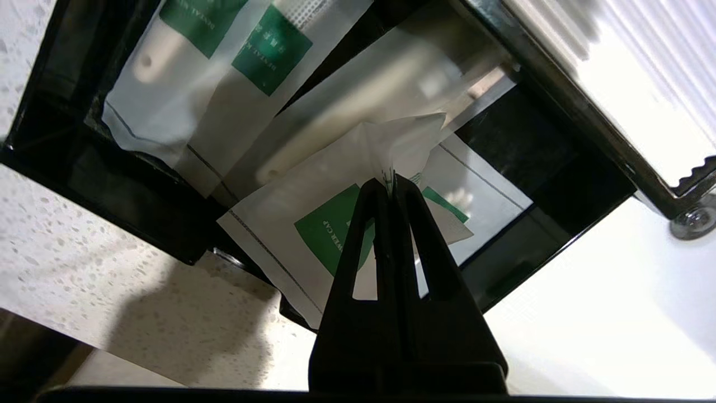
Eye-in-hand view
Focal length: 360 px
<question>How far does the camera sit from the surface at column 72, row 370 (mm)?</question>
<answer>1094 millimeters</answer>
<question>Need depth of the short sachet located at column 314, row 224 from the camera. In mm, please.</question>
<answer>146 millimeters</answer>
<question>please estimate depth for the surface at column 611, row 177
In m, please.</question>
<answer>0.155 meters</answer>
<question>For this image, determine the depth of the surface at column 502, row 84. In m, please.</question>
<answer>0.154 meters</answer>
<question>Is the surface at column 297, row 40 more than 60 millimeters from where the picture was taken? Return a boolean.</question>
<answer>true</answer>
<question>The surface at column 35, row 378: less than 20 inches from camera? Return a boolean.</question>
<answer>false</answer>
